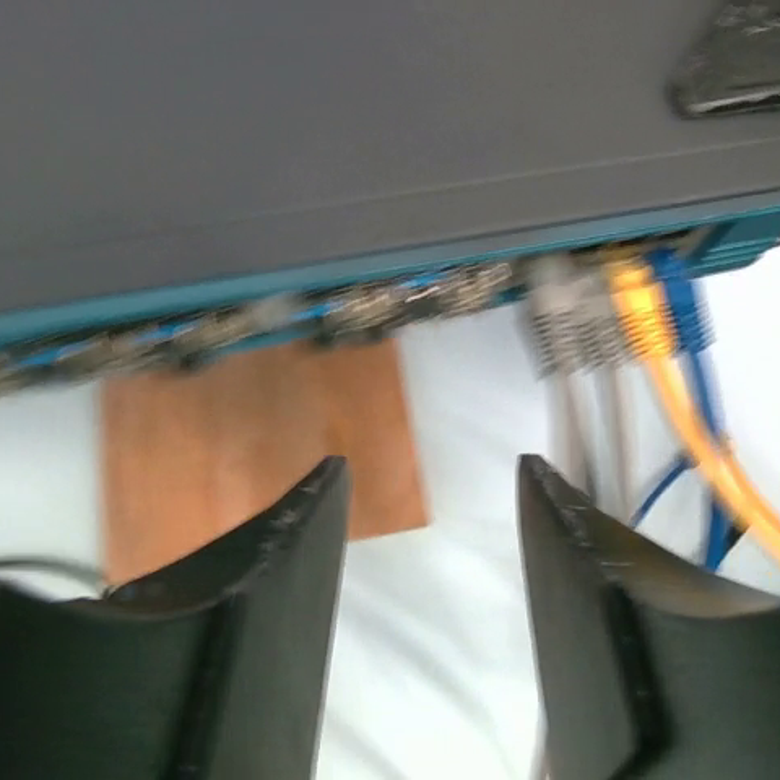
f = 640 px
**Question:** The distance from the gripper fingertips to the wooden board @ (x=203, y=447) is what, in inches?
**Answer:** about 13.5 inches

